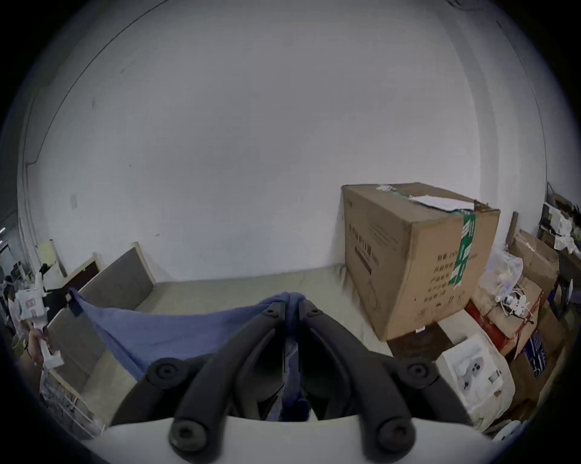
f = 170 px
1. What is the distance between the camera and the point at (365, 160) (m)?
0.842 m.
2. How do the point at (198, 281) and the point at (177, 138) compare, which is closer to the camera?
The point at (177, 138).
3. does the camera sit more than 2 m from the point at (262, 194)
No.
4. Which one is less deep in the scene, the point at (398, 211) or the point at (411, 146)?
The point at (398, 211).
